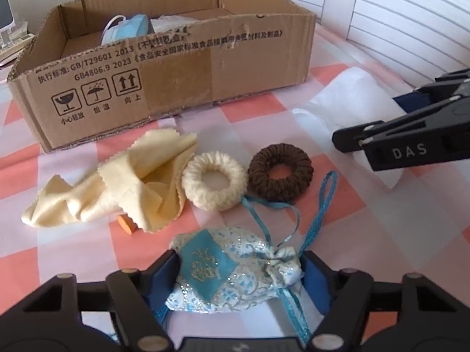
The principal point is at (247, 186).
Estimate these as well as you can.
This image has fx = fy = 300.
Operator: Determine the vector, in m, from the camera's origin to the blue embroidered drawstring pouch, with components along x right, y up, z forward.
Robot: -0.006, -0.042, 0.133
